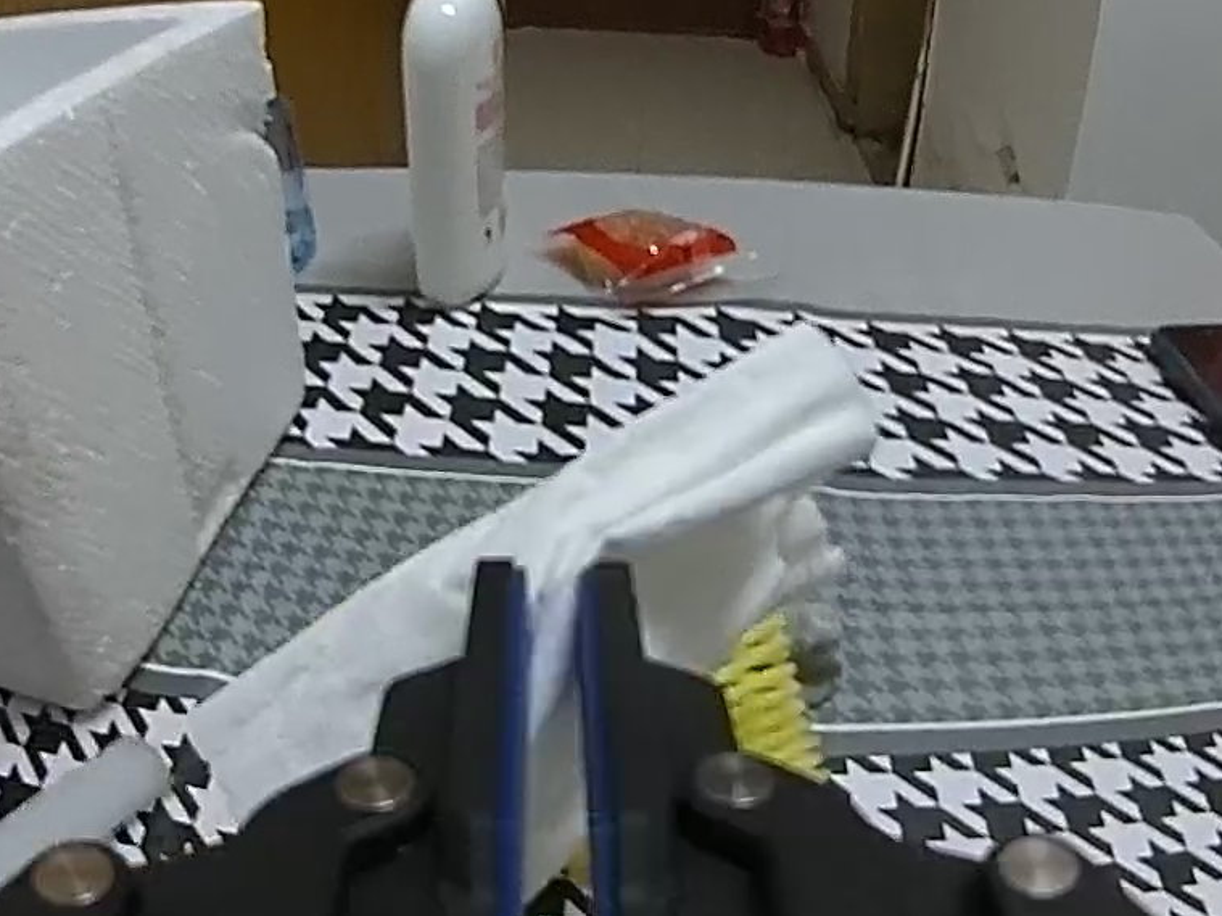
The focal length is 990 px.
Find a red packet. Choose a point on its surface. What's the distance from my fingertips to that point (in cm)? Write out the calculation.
Where the fingertips would meet: at (558, 607), depth ≈ 12.9 cm
Red packet: at (646, 251), depth ≈ 43.2 cm
Ahead = object depth − fingertip depth = 43.2 − 12.9 = 30.3 cm
Right of the fingertips ≈ 4.1 cm
Down from the fingertips ≈ -7.3 cm
Distance = √(ahead² + right² + down²) = √(30.3² + 4.1² + (-7.3)²) = 31.4 cm
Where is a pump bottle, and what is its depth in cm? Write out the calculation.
Location: (456, 110)
Edges: (401, 85), (502, 76)
Size in the image = √((502 − 401)² + (85 − 76)²) = 101 px
Real size ≈ 4.2 cm
Distance from the camera = focal length × real size ÷ size in the image = 990 × 4.2 ÷ 101 = 41.2 cm
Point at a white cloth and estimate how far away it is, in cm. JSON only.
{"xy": [678, 480], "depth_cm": 12.5}
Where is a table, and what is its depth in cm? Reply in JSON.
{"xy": [1032, 239], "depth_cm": 49.7}
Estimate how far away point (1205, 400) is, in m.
0.350
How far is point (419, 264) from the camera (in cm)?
42.8
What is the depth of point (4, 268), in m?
0.186
